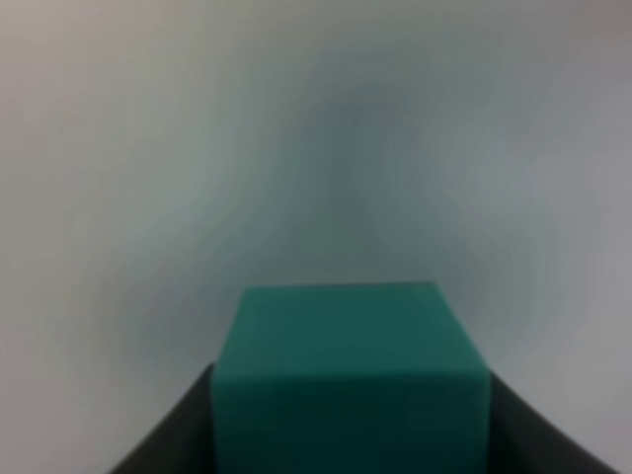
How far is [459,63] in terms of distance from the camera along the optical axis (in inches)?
8.01

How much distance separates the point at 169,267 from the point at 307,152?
5.9 centimetres

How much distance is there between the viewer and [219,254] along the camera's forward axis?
0.661 ft

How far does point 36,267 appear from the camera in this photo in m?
0.185

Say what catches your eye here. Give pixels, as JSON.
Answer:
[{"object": "teal-green cube", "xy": [351, 379]}]

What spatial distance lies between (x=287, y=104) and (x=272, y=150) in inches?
0.61

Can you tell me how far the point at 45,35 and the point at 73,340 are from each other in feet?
0.308

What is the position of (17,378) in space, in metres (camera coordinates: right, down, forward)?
(-0.097, 0.045, 0.195)

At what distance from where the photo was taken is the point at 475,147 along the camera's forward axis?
216mm

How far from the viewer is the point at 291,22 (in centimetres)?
18.3

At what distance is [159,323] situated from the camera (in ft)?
0.667

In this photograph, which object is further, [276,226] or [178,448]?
[276,226]

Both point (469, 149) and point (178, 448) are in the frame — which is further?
point (469, 149)

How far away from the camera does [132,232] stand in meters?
0.190

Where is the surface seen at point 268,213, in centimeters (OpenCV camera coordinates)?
(-1.7, -0.8, 20.2)

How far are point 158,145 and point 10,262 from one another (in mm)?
56

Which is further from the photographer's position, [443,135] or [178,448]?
[443,135]

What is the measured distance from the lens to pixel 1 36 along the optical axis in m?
0.162
